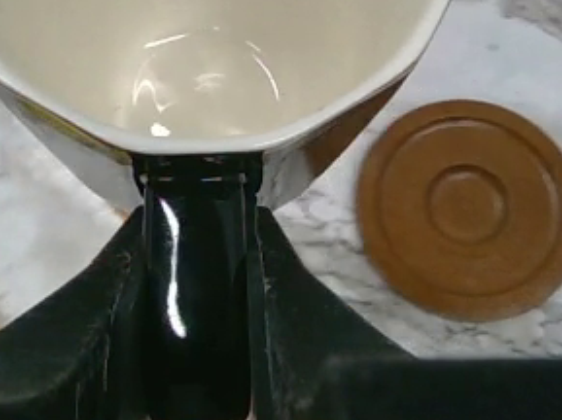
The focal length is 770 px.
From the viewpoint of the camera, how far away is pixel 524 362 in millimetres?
36

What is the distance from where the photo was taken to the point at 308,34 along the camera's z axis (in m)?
0.16

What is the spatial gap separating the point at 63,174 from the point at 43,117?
30.1 cm

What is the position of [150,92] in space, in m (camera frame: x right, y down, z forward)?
(-0.031, -0.028, 0.176)

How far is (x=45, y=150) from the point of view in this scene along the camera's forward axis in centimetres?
40.0

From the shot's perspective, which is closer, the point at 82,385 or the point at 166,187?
the point at 82,385

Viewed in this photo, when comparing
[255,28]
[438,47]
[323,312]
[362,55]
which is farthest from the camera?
[438,47]

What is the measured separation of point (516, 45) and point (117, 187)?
32.8 cm

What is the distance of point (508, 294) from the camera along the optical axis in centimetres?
36.6

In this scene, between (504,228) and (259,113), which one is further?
(504,228)

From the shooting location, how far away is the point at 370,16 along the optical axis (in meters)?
0.14

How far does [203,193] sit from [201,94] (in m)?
0.07

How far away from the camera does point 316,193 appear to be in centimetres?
39.1

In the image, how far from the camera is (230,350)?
107 millimetres

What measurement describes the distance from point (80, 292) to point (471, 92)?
336 mm

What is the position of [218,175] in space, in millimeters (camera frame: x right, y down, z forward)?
(-9, -5, 113)

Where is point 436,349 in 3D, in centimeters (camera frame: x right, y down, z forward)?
(7.2, 6.4, 37.2)

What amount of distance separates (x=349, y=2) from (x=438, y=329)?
0.831 feet

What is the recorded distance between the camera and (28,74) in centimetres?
13.3

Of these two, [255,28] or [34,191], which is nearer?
[255,28]

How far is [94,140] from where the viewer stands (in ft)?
0.34

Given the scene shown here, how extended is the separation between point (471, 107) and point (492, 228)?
0.06 m

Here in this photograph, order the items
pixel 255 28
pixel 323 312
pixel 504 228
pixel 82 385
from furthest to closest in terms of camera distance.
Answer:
pixel 504 228, pixel 255 28, pixel 323 312, pixel 82 385
